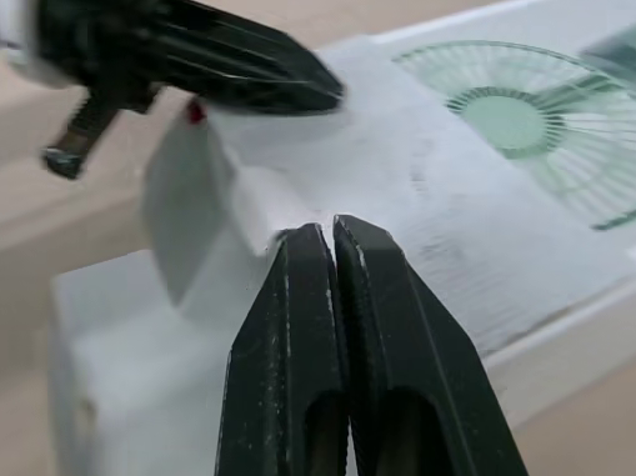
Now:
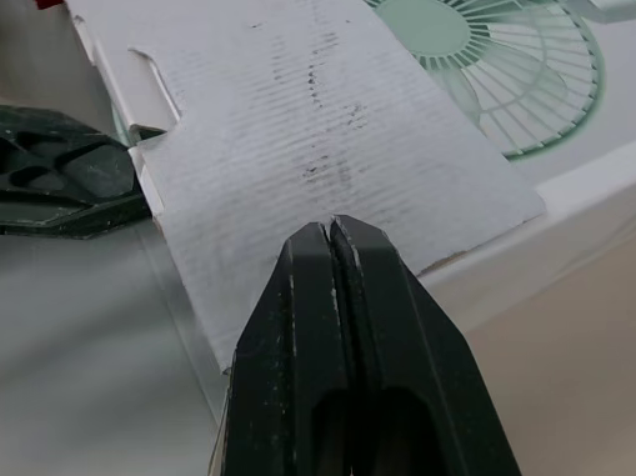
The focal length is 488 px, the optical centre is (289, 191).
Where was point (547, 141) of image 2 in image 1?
[630, 212]
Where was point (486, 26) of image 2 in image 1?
[560, 117]
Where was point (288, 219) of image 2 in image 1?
hidden
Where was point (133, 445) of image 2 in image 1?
out of view
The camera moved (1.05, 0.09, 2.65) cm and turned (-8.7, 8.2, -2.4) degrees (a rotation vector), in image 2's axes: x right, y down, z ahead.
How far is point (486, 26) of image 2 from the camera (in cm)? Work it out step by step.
Same point in image 1: (560, 117)
Lens distortion: small
Without the rotation = (560, 117) rotated by (8.7, -8.2, 2.4) degrees = (486, 56)
Parallax in y = 56 - 26 = 30 px
Pixels from centre = 56 - 191 = -135 px
Depth = (focal length * move down - pixels from centre * move ahead) / parallax = (488 * 0.09 - (-135) * 2.65) / 30 = (43.92 - (-357.75)) / 30 = 401.67 / 30 = 13.4 cm
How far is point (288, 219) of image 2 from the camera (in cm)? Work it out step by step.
Same point in image 1: hidden, so can't triangulate
Depth ~ 9.9 cm
